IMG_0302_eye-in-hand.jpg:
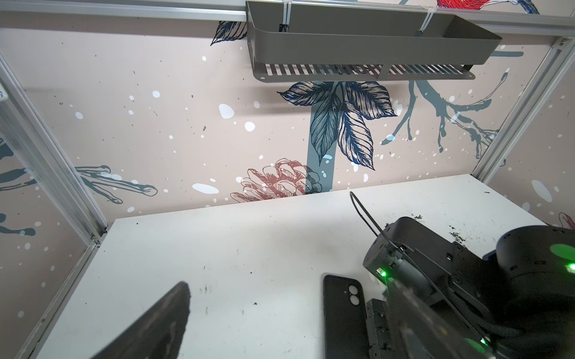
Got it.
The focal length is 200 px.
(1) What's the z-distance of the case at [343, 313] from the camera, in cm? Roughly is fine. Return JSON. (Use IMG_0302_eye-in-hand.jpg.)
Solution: {"result_cm": 35}
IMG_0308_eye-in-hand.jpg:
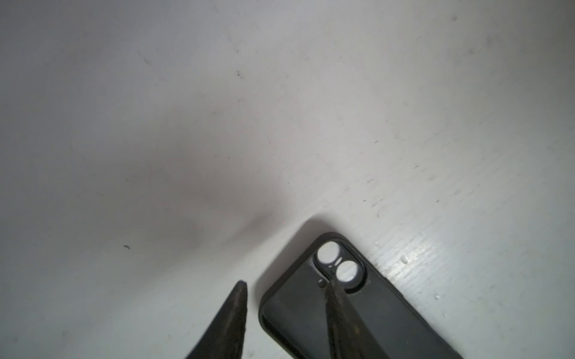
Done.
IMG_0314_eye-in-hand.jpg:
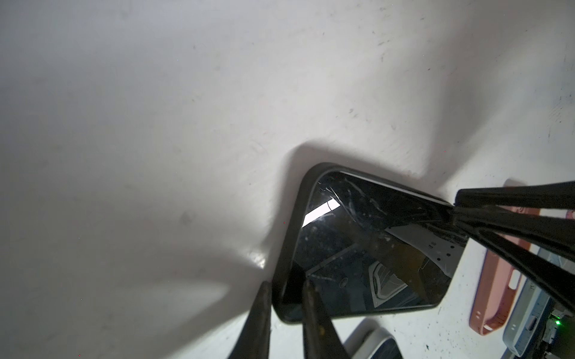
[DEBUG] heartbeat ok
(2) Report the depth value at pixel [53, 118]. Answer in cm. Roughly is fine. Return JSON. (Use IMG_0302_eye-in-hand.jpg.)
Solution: {"result_cm": 38}
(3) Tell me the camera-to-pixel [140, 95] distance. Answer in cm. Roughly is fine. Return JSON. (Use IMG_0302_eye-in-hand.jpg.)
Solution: {"result_cm": 40}
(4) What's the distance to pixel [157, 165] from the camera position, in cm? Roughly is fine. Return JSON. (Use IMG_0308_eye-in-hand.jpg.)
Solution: {"result_cm": 12}
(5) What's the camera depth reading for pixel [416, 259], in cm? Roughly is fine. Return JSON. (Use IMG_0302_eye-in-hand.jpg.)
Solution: {"result_cm": 18}
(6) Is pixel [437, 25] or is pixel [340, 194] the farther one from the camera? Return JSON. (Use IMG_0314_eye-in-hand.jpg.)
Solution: {"result": "pixel [437, 25]"}
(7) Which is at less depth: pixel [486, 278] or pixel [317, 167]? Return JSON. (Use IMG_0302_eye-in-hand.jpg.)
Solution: {"result": "pixel [486, 278]"}
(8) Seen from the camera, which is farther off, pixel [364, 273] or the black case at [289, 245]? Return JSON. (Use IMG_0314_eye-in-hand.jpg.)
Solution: {"result": "pixel [364, 273]"}
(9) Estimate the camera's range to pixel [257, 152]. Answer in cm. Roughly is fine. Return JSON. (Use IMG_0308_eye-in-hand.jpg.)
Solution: {"result_cm": 13}
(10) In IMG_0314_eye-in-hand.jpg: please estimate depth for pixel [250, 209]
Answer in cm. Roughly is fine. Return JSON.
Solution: {"result_cm": 9}
